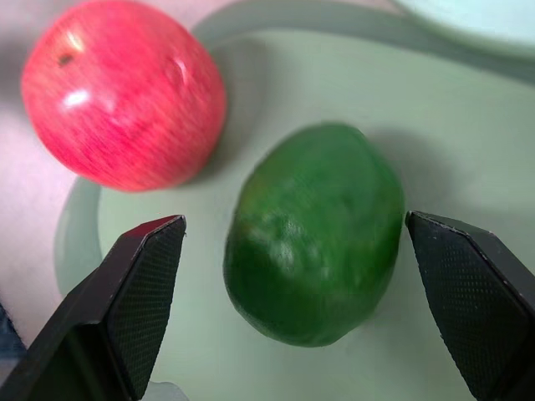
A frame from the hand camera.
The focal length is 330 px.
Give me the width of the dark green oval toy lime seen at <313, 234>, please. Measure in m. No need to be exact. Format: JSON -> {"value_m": 0.05}
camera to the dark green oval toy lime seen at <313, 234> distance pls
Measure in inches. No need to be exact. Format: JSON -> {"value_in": 3}
